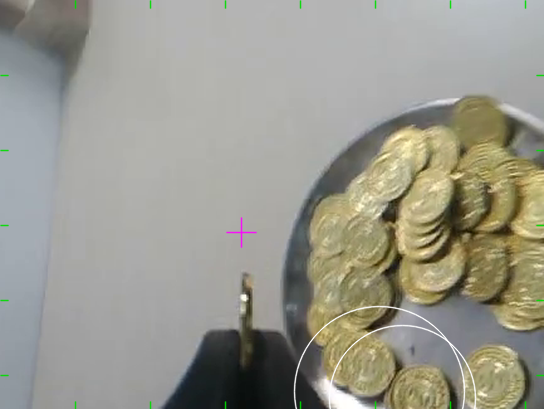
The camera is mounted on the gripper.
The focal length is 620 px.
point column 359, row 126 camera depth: 42.7 cm
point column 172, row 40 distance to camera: 66.3 cm
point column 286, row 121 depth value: 48.4 cm
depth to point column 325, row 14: 48.9 cm
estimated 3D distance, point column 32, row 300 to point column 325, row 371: 42.7 cm
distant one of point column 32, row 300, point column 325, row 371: point column 32, row 300
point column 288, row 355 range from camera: 10.4 cm
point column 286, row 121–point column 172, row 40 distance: 24.1 cm
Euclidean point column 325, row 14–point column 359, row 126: 11.5 cm
